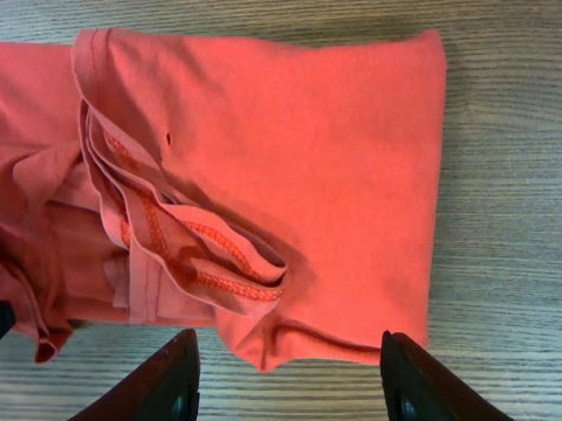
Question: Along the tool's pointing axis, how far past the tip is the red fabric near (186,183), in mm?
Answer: 98

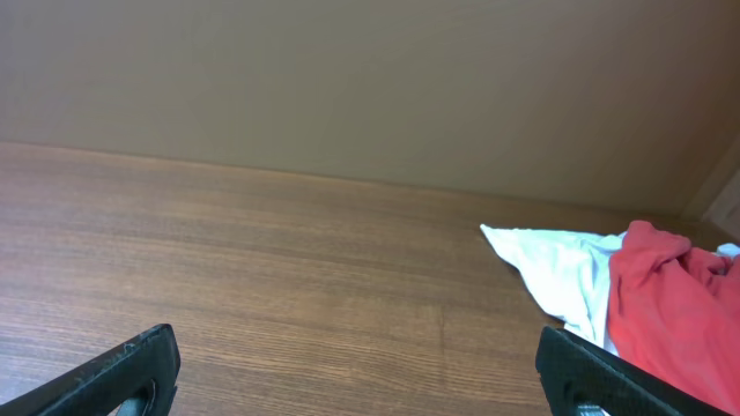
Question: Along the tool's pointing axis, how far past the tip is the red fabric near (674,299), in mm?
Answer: 238

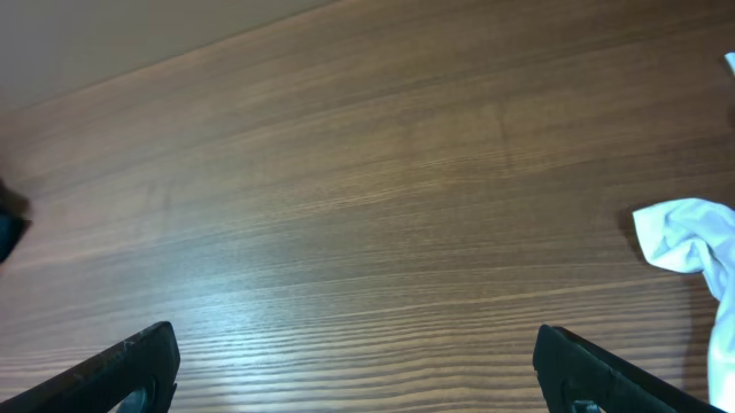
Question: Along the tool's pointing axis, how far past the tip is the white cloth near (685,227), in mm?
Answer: 196

